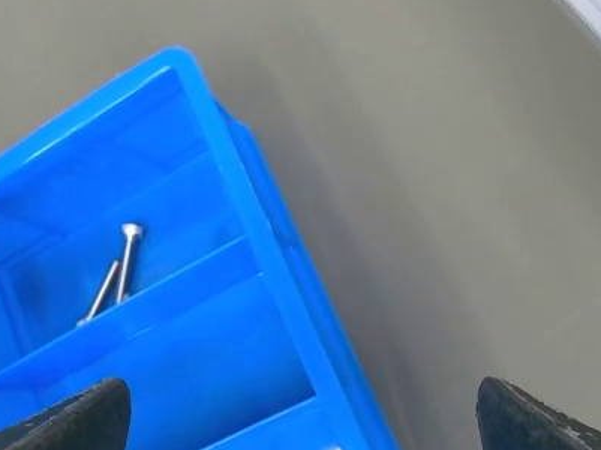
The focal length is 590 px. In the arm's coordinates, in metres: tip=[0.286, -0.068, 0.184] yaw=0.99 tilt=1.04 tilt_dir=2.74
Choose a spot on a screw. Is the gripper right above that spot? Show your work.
Screw: pixel (131, 230)
Going straight down, the gripper lands at: (397, 392)
Error right in the picture ≈ -0.154 m
Error up in the picture ≈ 0.094 m
Picture right, in the arm's axes = (cos(yaw), sin(yaw)) = (cos(0.99), sin(0.99)) = (0.549, 0.836)
Picture up, in the arm's axes = (-sin(yaw), cos(yaw)) = (-0.836, 0.549)
Move = error right × picture right + error up × picture up = -0.154 × (0.549, 0.836) + 0.094 × (-0.836, 0.549) = (-0.163, -0.077) m
New position = tip + move = (0.286, -0.068) + (-0.163, -0.077) = (0.123, -0.145) m
Distance to move = √((-0.163)² + (-0.077)²) = 0.180 m
Lined up (within 0.02 m)? 0.180 ≥ 0.02, so no
